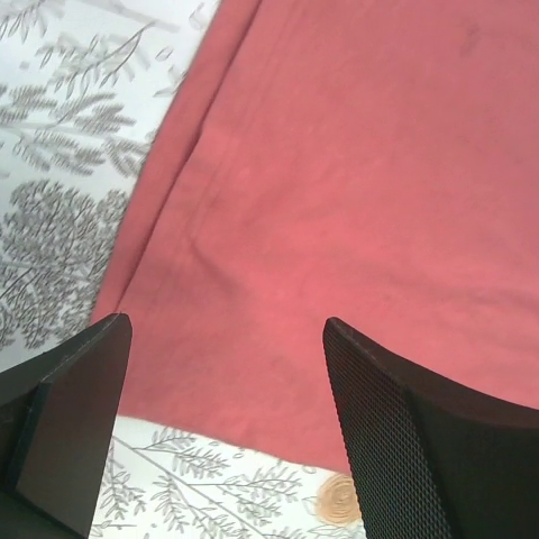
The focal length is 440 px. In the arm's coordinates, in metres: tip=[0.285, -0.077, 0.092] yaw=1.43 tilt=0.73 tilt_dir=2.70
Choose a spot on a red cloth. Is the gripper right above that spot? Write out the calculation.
Red cloth: at (386, 174)
Where the gripper would land: (187, 283)
Offset right in the picture ~ 0.104 m
Offset up in the picture ~ 0.053 m
Picture right, in the arm's axes = (cos(yaw), sin(yaw)) = (cos(1.43), sin(1.43)) = (0.140, 0.990)
Picture up, in the arm's axes = (-sin(yaw), cos(yaw)) = (-0.990, 0.140)
Move = offset right * picture right + offset up * picture up = 0.104 * (0.140, 0.990) + 0.053 * (-0.990, 0.140) = (-0.038, 0.110) m
New position = tip + move = (0.285, -0.077) + (-0.038, 0.110) = (0.247, 0.033) m
Distance to move = sqrt((-0.038)**2 + 0.110**2) = 0.116 m
Lined up (within 0.02 m)? 0.116 >= 0.02, so no
